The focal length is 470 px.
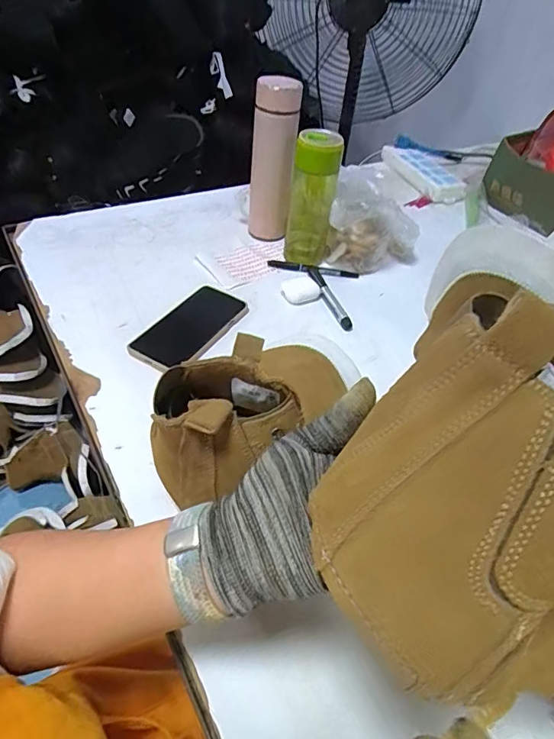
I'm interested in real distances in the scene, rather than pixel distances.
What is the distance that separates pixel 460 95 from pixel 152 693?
4.937 feet

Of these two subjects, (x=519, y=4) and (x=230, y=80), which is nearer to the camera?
(x=519, y=4)

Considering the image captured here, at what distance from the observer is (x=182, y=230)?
81.5 centimetres

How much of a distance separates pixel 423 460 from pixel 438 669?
3.17 inches

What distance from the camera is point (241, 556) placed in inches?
10.02

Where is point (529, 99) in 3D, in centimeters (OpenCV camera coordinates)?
(68.7, -73.5, 128.2)

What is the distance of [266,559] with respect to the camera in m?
0.248

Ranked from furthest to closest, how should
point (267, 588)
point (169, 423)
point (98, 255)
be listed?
point (98, 255), point (169, 423), point (267, 588)

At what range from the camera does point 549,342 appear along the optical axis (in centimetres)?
17.7

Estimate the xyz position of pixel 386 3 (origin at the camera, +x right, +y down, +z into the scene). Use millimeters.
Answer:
(278, -928, 1193)

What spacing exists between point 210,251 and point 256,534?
0.581 metres

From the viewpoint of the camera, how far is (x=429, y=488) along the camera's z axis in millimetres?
191

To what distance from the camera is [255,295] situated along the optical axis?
0.693 metres

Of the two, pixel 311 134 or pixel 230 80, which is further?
pixel 230 80

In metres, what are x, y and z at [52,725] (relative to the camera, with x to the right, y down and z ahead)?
(-0.122, 0.193, 0.256)

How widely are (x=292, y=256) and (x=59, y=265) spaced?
1.179ft

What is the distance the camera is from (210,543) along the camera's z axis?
266 millimetres

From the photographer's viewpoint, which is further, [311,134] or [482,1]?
[482,1]

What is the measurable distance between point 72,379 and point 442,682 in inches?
18.91

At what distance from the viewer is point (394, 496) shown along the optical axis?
20.0 centimetres

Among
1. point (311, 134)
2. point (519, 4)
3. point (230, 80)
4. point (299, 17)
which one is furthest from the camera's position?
point (230, 80)

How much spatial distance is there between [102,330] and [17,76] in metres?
1.369

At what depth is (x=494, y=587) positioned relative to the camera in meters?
0.176
